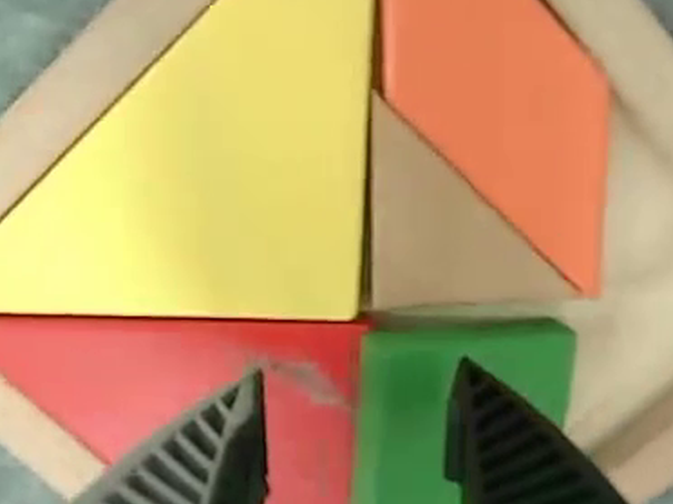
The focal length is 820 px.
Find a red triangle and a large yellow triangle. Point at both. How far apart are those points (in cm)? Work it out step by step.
Red triangle: pixel (111, 380), depth ≈ 13.0 cm
Large yellow triangle: pixel (207, 199), depth ≈ 11.9 cm
Offset in the image plane ≈ 3.2 cm
Depth offset = 13.0 − 11.9 = 1.1 cm
Distance = √(offset in the image plane² + depth offset²) = √(3.2² + 1.1²) = 3.4 cm
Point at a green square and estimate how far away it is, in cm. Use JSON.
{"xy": [404, 501], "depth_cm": 13.5}
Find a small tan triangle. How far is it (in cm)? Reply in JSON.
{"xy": [445, 250], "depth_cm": 12.1}
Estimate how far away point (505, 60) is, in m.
0.111
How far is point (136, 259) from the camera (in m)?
0.123
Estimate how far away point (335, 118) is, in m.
0.114
